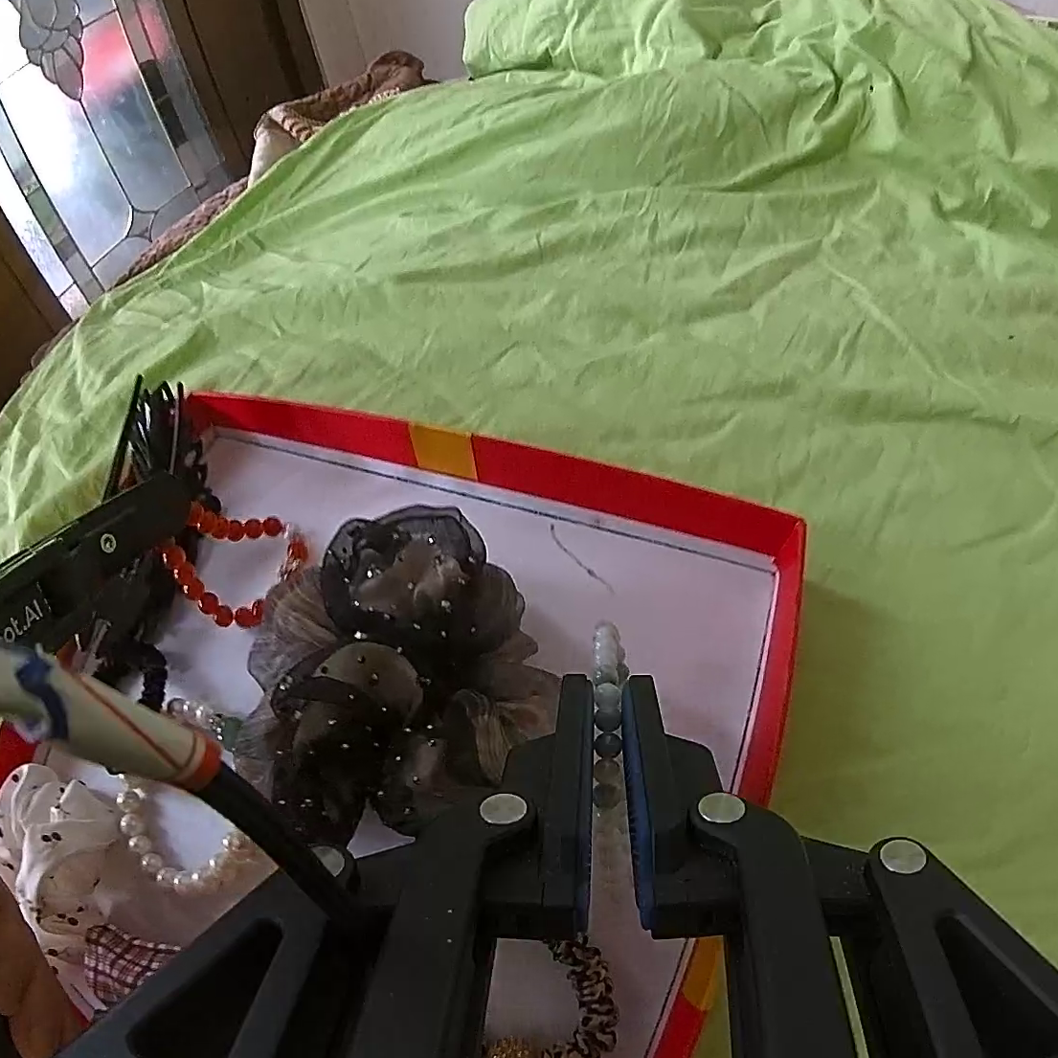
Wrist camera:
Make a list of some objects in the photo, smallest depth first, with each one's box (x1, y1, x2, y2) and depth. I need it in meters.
white pearl bracelet: [116, 699, 257, 896], 0.134 m
orange beaded bracelet: [161, 502, 309, 628], 0.171 m
brown blanket: [118, 50, 432, 285], 0.417 m

